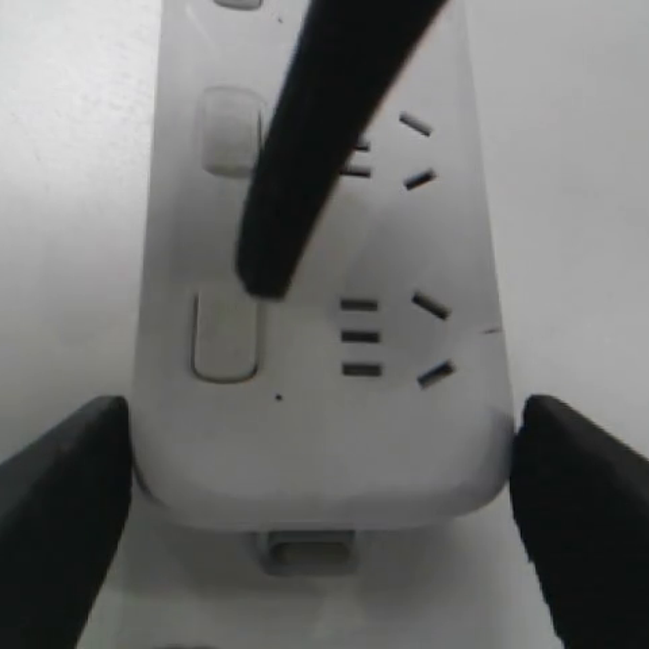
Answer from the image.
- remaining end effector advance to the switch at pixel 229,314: 6 mm
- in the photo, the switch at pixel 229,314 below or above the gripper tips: Above
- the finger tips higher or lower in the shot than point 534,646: Higher
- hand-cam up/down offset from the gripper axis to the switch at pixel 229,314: Up: 28 mm
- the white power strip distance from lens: 112 mm
